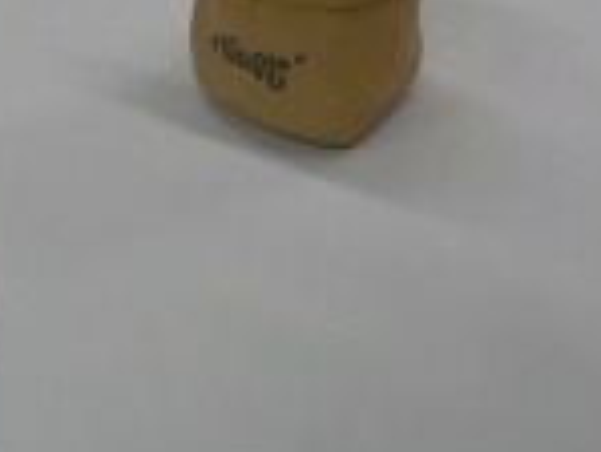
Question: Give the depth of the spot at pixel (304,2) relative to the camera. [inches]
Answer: 10.4 in

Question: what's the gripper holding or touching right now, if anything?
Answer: nothing that can be seen

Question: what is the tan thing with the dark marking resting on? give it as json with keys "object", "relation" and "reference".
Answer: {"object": "tan object with dark marking", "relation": "on", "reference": "pale surface"}

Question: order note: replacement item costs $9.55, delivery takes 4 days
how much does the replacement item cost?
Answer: the replacement item costs $9.55.

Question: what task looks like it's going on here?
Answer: it's not clear from this photo, though the camera may be approaching or moving away from an object on a plain surface.

